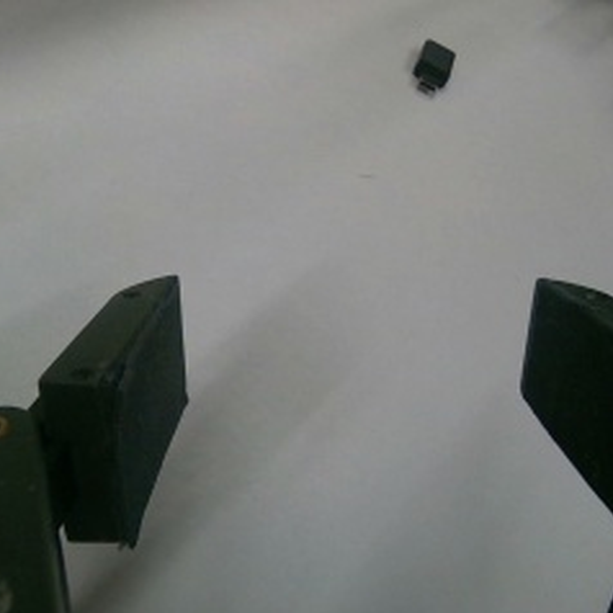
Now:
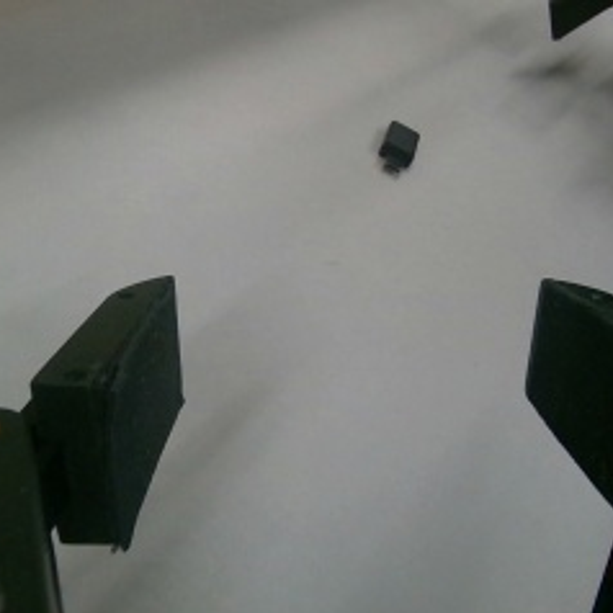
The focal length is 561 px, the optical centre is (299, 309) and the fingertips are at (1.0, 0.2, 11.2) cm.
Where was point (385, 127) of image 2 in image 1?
[420, 45]
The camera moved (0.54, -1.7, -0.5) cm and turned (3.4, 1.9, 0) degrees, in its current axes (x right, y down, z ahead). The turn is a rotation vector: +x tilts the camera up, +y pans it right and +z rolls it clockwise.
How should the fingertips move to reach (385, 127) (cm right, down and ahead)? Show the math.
Same point in image 1: (420, 45)
Lens distortion: small
With the camera's turn undone = (420, 45) rotated by (-3.4, -1.9, 0) degrees = (398, 86)
Disparity in y = 86 - 127 = -41 px
Pixels from centre = 86 - 309 = -223 px
Depth = (focal length * move down - pixels from centre * move ahead) / disparity = (561 * (-1.7) - (-223) * (-0.5)) / (-41) = (-953.7 - 111.5) / (-41) = -1065.2 / (-41) = 26.0 cm
Right of the camera = (x - centre x) * depth / focal length = (385 - 299) * 26.0 / 561 = 4.0 cm
Down from the camera = (y - centre y) * depth / focal length = (127 - 309) * 26.0 / 561 = -8.4 cm
From the fingertips = (right, down, depth) - fingertips = (4.0, -8.4, 26.0) - (1.0, 0.2, 11.2) = (3.0, -8.6, 14.8) cm
Between the fingers? no
